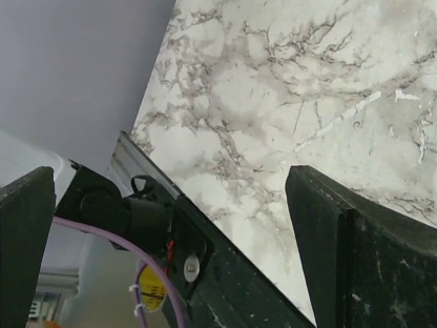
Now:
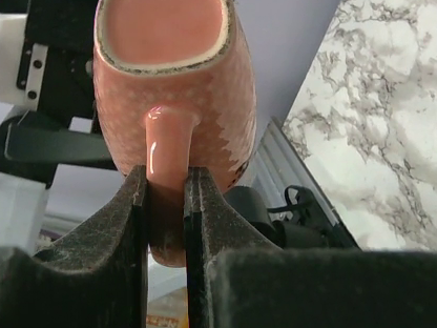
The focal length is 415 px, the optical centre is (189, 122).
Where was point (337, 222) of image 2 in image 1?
[178, 194]
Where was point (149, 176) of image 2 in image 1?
moved
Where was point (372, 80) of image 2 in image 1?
[195, 69]
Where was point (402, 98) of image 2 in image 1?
[217, 74]
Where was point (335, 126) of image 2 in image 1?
[171, 116]
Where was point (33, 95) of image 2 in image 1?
moved
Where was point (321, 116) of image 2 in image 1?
[161, 113]
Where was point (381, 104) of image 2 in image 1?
[203, 85]
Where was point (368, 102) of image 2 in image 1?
[194, 87]
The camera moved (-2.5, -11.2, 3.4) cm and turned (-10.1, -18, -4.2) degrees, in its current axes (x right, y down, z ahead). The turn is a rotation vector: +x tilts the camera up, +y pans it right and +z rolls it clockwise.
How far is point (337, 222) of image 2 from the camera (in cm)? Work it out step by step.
In image 1: (178, 194)
Lens distortion: small
Without the rotation = (178, 194) rotated by (10.1, 18, 4.2) degrees = (308, 125)
Parallax in y = 125 - 222 = -97 px
Pixels from centre = 125 - 122 = 3 px
Depth = (focal length * move down - pixels from centre * move ahead) / parallax = (415 * (-11.2) - 3 * 3.4) / (-97) = (-4648 - 10.2) / (-97) = -4658.2 / (-97) = 48.0 cm
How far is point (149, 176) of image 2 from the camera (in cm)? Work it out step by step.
In image 1: it moved, so can't triangulate
Depth ≈ 12.6 cm
